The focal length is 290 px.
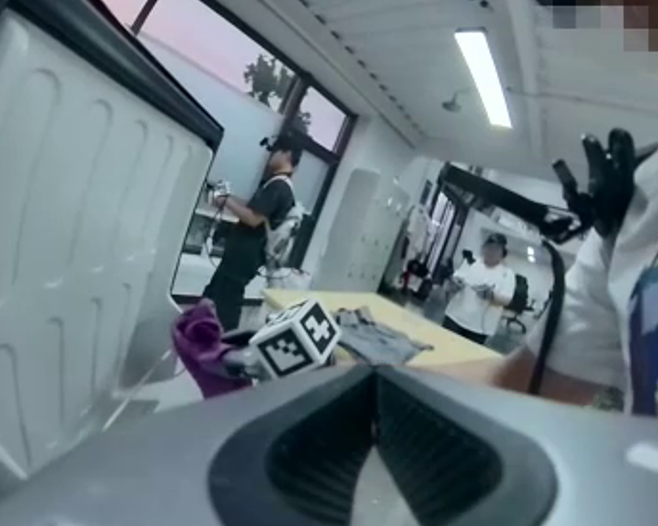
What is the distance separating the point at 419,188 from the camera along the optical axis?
12.441 feet

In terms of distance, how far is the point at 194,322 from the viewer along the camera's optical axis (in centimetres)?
40.2

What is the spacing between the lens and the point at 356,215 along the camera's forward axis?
9.642 feet

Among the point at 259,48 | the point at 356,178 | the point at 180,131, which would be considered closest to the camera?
the point at 180,131

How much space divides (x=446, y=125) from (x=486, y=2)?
76.35 inches

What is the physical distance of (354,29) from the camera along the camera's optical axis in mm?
1907

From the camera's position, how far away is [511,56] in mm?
1446

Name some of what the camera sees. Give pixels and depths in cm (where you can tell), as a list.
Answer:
- door (56, 263)
- cloth (203, 343): 40.1 cm

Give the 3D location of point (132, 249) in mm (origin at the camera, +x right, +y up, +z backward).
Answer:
(-232, 11, -314)

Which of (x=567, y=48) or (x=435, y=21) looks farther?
(x=435, y=21)

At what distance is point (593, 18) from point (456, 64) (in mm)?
1135

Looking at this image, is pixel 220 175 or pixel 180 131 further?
pixel 220 175

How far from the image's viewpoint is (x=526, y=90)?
1523mm

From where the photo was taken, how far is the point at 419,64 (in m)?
2.041

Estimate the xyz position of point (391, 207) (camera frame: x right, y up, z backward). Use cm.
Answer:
(70.7, 63.3, -320.0)

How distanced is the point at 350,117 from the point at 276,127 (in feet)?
3.407

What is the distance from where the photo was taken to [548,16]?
0.978 meters

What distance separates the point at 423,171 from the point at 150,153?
394.2cm
